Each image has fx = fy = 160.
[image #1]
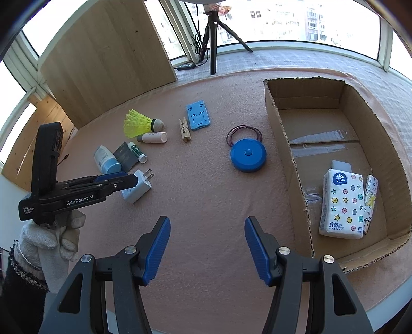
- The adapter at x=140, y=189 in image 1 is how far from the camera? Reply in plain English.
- About 9.3in.
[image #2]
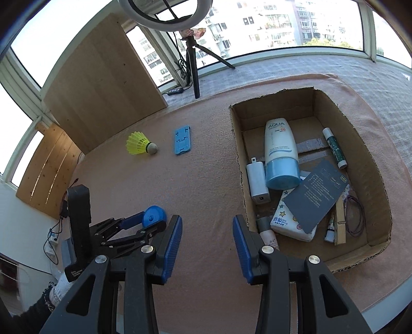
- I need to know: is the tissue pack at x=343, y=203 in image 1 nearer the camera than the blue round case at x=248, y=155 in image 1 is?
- Yes.
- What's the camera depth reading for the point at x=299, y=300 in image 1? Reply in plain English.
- Estimated at 1.6in.
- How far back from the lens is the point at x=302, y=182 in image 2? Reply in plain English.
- I'd estimate 6.5in.
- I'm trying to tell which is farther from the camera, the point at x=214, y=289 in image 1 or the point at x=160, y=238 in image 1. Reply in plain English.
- Looks like the point at x=214, y=289 in image 1.
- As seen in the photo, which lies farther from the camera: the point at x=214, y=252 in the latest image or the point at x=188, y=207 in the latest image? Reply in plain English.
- I think the point at x=188, y=207 in the latest image.
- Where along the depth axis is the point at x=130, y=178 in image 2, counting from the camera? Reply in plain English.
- Depth: 14.4in.
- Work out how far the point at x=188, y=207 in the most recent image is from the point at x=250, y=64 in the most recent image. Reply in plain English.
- That's roughly 20.1in.
